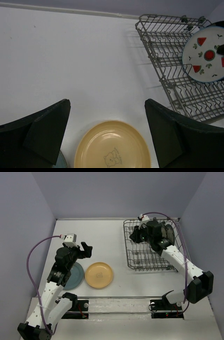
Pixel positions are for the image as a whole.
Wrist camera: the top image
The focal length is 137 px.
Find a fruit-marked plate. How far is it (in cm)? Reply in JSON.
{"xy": [205, 54], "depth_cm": 51.9}
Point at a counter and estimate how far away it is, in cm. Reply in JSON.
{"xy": [70, 52], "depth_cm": 46.2}
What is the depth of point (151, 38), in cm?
61.6
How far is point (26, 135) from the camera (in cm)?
7.5
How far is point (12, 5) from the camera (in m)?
0.485
